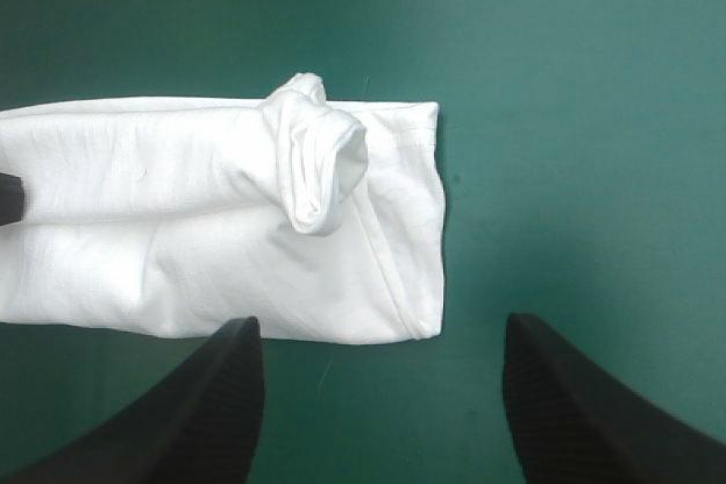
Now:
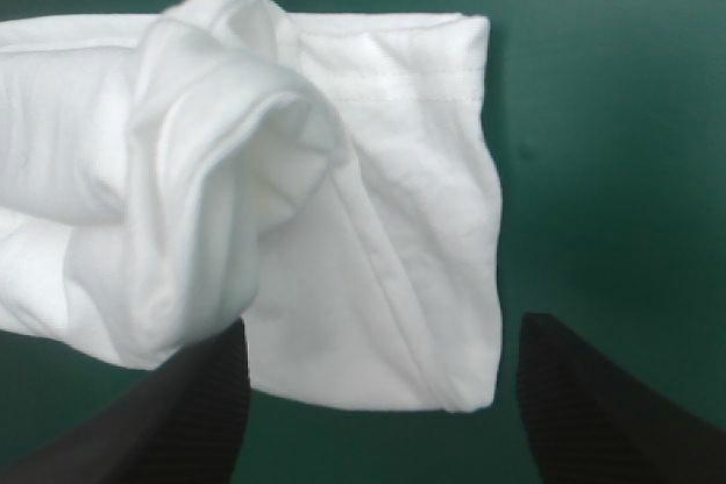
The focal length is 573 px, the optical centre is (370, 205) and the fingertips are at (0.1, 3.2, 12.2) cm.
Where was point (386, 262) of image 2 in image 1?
[380, 242]
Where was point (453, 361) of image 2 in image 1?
[415, 305]
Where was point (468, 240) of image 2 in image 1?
[425, 228]
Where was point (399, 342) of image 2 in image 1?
[386, 294]
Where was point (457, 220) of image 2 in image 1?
[419, 216]
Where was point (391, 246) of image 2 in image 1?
[382, 232]
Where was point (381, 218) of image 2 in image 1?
[376, 215]
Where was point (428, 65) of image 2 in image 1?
[406, 126]
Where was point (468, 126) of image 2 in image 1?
[427, 159]
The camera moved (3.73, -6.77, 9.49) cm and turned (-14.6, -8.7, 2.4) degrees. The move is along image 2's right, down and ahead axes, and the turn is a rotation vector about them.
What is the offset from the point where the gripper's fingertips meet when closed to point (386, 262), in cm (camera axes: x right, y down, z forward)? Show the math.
Match in image 1: (380, 242)
Lens distortion: small
Without the rotation = (380, 242) rotated by (14.6, 8.7, -2.4) degrees = (468, 91)
Shift in y = 91 - 262 = -171 px
Pixels from centre = 91 - 205 = -114 px
Depth = (focal length × move down - pixels from centre × move ahead) / shift = (573 × (-6.77) - (-114) × 9.49) / (-171) = (-3879.21 - (-1081.86)) / (-171) = -2797.35 / (-171) = 16.4 cm
Right of the camera = (x - centre x) × depth / focal length = (386 - 370) × 16.4 / 573 = 0.5 cm
Down from the camera = (y - centre y) × depth / focal length = (262 - 205) × 16.4 / 573 = 1.6 cm
From the fingertips = (right, down, depth) - fingertips = (0.5, 1.6, 16.4) - (0.1, 3.2, 12.2) = (0.4, -1.6, 4.2) cm
Between the fingers? no
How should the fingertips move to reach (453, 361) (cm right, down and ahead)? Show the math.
Match in image 1: (415, 305)
Lens distortion: small
Without the rotation = (415, 305) rotated by (14.6, 8.7, -2.4) degrees = (505, 154)
Shift in y = 154 - 361 = -207 px
Pixels from centre = 154 - 205 = -51 px
Depth = (focal length × move down - pixels from centre × move ahead) / shift = (573 × (-6.77) - (-51) × 9.49) / (-207) = (-3879.21 - (-483.99)) / (-207) = -3395.22 / (-207) = 16.4 cm
Right of the camera = (x - centre x) × depth / focal length = (453 - 370) × 16.4 / 573 = 2.4 cm
Down from the camera = (y - centre y) × depth / focal length = (361 - 205) × 16.4 / 573 = 4.5 cm
From the fingertips = (right, down, depth) - fingertips = (2.4, 4.5, 16.4) - (0.1, 3.2, 12.2) = (2.3, 1.3, 4.2) cm
Between the fingers? no
